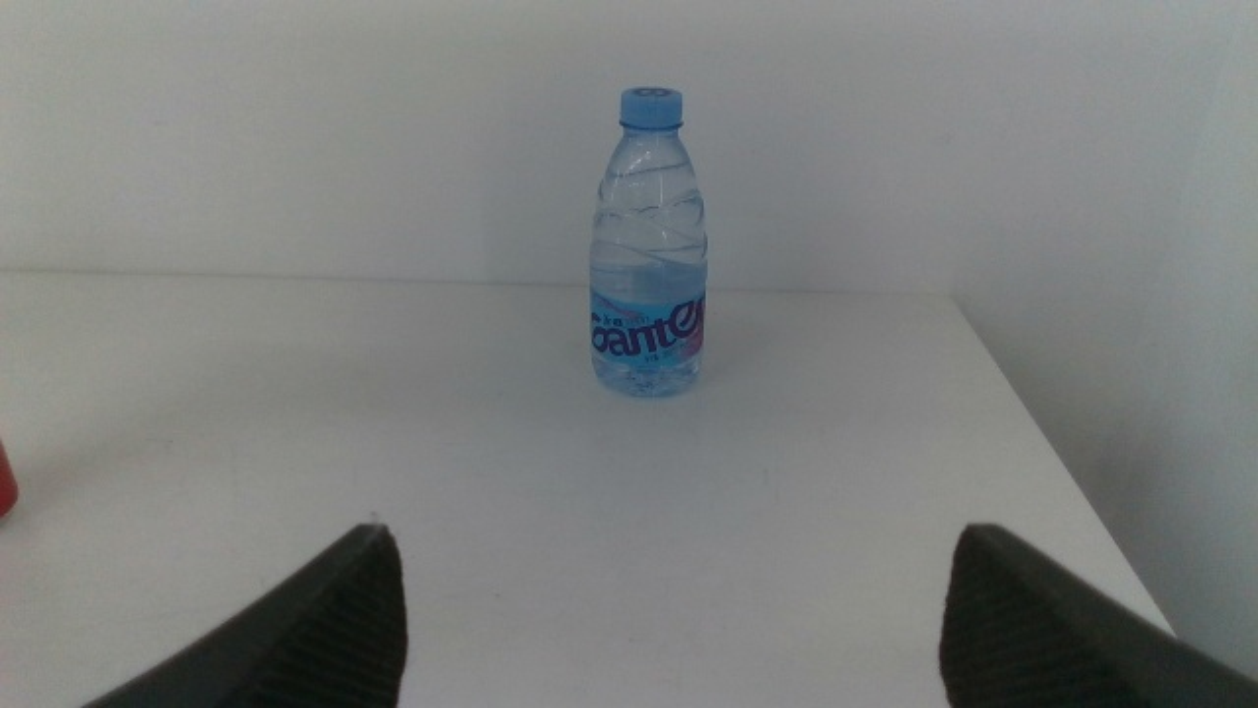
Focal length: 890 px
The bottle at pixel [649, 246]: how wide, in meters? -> approx. 0.063m
